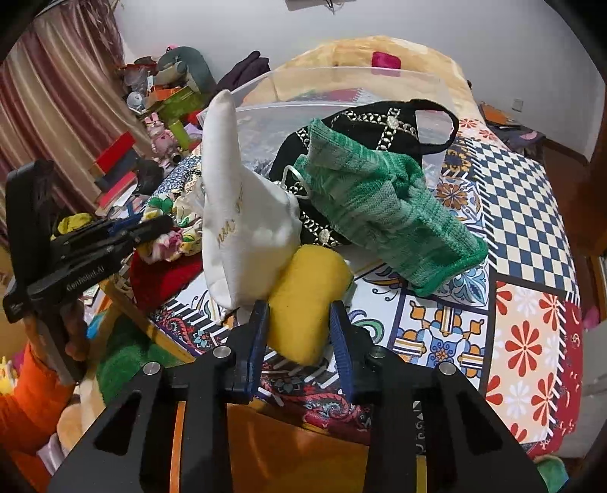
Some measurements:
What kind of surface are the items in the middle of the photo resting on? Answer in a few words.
A colourful patchwork-patterned cloth
The spot at (269, 54): how much farther than the white cloth bag near (235, 212)? Round it.
1.05 meters.
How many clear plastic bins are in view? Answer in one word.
One
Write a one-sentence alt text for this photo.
Black gripper jaws reach toward a soft yellow object beside a white pouch and a green knitted item in a cluttered room.
Check the photo: how much farther is the spot at (214, 74) than the spot at (220, 181)? Round it.
1.25 meters.
